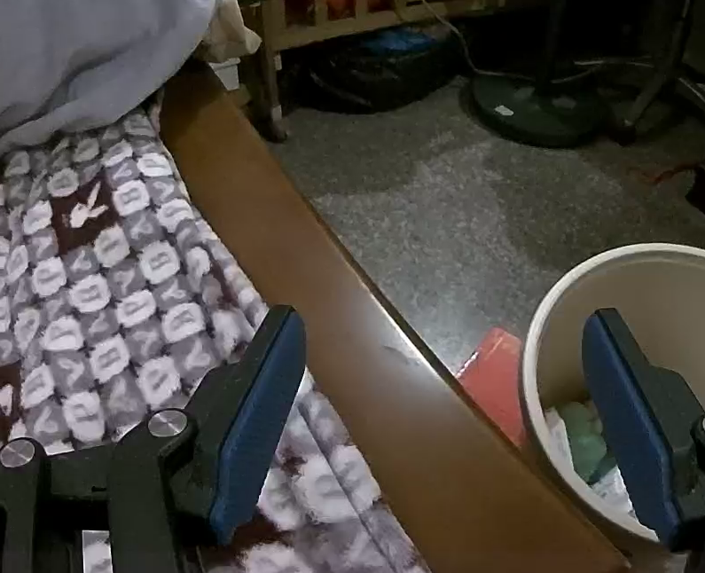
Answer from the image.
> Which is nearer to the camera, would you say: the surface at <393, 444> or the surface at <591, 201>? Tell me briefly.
The nearer one is the surface at <393, 444>.
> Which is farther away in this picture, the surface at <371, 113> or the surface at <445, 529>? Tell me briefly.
It would be the surface at <371, 113>.
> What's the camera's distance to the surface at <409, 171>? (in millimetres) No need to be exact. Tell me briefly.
1052mm or so.
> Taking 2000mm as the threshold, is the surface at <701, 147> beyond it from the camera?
No.
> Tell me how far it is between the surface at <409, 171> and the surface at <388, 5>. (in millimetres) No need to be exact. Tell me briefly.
Roughly 361mm.
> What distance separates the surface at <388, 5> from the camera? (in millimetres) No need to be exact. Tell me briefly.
Looks like 1034mm.
